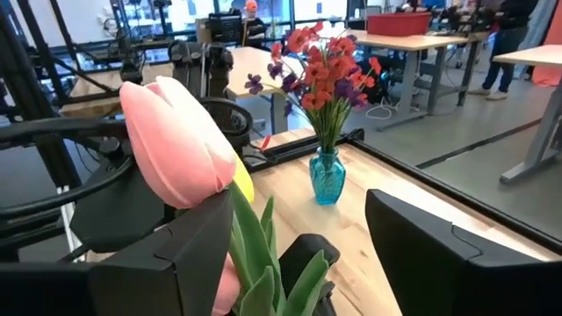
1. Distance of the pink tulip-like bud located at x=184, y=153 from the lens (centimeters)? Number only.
11.4
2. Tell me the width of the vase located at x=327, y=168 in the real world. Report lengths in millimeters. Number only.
75
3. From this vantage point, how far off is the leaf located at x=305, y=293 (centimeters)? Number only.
17.8
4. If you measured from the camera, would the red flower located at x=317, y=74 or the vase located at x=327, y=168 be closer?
red flower
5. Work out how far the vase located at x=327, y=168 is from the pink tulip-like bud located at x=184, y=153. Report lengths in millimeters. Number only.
509
